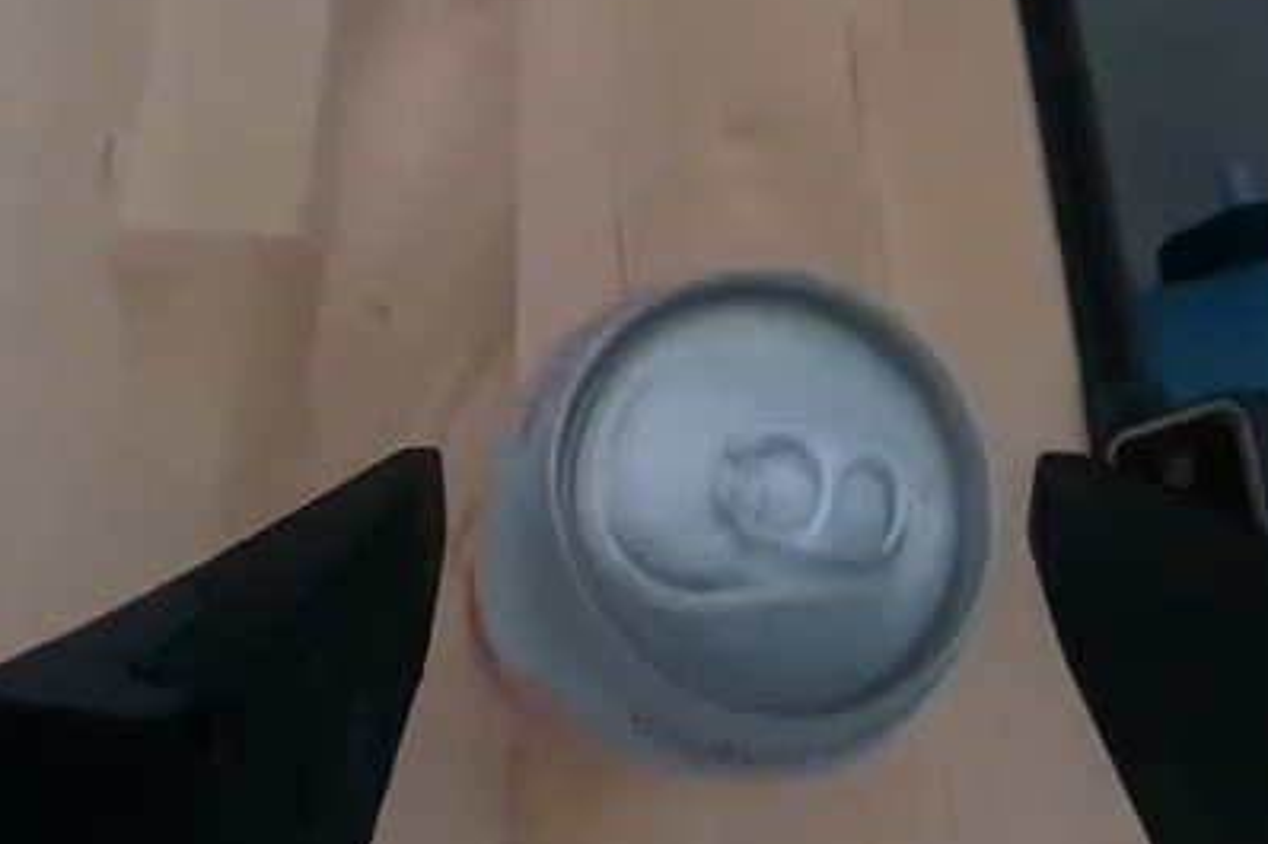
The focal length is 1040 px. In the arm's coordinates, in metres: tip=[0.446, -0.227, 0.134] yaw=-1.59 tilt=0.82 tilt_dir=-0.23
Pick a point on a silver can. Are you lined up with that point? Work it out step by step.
Silver can: at (734, 571)
Where the gripper would land if lowered straight down: (723, 537)
Error right in the picture ≈ 0.002 m
Error up in the picture ≈ -0.004 m
Picture right, in the arm's axes = (cos(yaw), sin(yaw)) = (cos(-1.59), sin(-1.59)) = (-0.019, -1.000)
Picture up, in the arm's axes = (-sin(yaw), cos(yaw)) = (1.000, -0.019)
Move = error right × picture right + error up × picture up = 0.002 × (-0.019, -1.000) + (-0.004) × (1.000, -0.019) = (-0.004, -0.002) m
Goal = tip + move = (0.446, -0.227) + (-0.004, -0.002) = (0.442, -0.229) m
Distance to move = √((-0.004)² + (-0.002)²) = 0.004 m
Lined up (within 0.02 m)? 0.004 < 0.02, so yes
